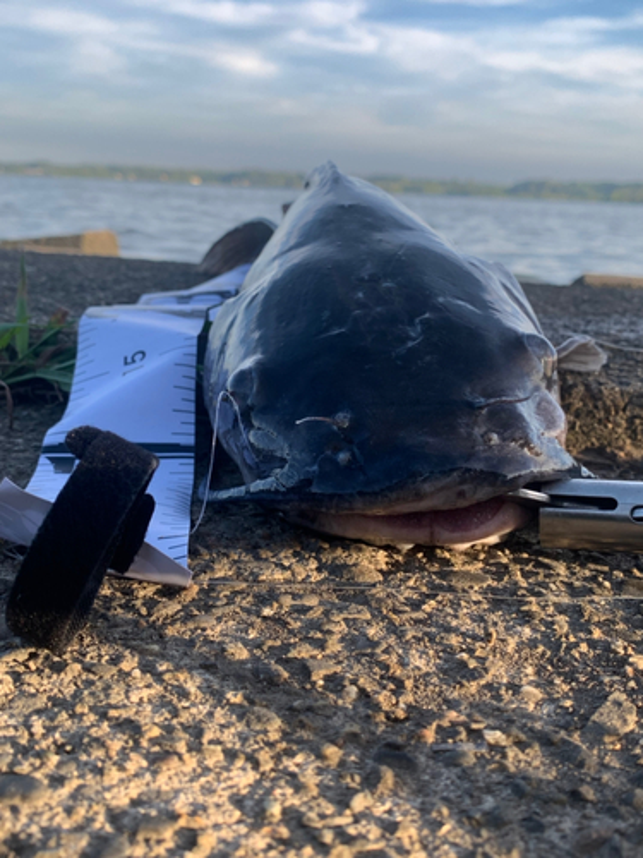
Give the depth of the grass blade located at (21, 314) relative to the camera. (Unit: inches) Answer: 30.0 in
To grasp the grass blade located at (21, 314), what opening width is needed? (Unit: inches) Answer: 0.3 in
